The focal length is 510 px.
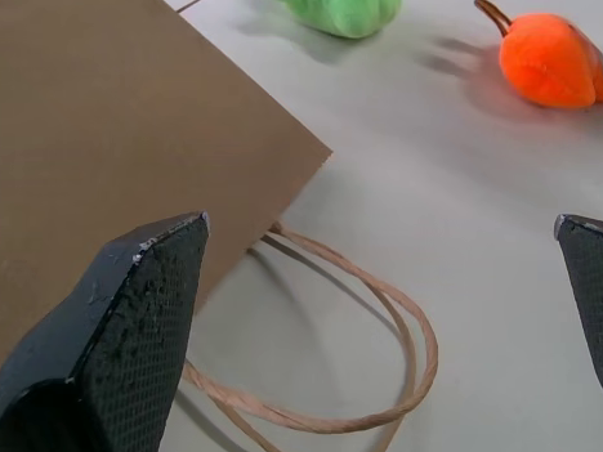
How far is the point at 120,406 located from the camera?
6.5 cm

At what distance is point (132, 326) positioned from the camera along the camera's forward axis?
68 mm

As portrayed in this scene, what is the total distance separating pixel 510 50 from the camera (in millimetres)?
304

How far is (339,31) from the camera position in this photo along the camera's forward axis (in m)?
0.336

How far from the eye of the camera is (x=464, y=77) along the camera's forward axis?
0.341m

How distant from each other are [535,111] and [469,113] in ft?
0.152

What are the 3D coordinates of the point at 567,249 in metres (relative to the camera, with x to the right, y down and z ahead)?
(0.052, 0.005, 0.096)

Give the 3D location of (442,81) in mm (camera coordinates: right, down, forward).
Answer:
(97, -99, 337)

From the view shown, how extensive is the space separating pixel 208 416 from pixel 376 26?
27.3cm

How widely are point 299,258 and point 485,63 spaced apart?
8.55 inches

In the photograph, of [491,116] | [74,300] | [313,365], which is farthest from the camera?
[491,116]

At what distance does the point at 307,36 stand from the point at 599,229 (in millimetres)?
312

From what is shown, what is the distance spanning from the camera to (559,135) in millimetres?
309

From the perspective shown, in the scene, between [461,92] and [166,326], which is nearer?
[166,326]

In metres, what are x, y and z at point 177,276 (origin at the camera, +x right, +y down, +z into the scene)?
(-0.020, 0.008, 0.086)

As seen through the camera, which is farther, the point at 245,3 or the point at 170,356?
the point at 245,3

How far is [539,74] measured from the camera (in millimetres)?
295

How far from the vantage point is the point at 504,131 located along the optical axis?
1.012ft

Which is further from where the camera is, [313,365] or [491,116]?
[491,116]

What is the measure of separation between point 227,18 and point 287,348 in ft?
0.855

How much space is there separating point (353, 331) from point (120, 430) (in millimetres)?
163

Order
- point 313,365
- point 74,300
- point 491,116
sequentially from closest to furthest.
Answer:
point 74,300, point 313,365, point 491,116

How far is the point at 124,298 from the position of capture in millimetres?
67
